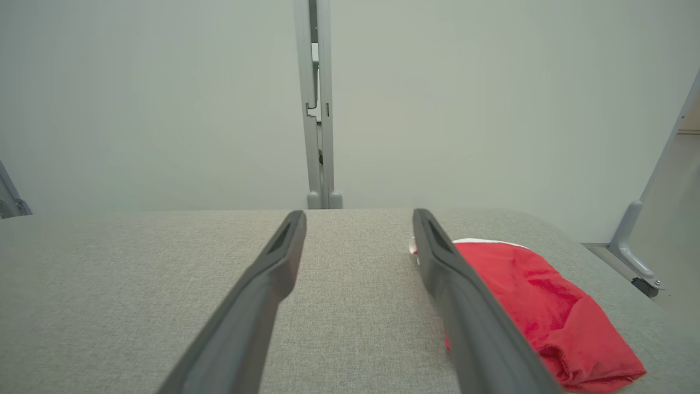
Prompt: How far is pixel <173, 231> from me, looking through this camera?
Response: ~40.4 centimetres

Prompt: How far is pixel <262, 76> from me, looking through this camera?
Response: ~69.7 centimetres

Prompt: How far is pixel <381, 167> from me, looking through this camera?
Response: ~80.7 centimetres

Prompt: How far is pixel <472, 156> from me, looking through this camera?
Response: ~79.2 centimetres

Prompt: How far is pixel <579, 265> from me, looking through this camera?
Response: ~35.1 centimetres

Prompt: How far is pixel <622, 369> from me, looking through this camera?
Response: ~19.3 centimetres

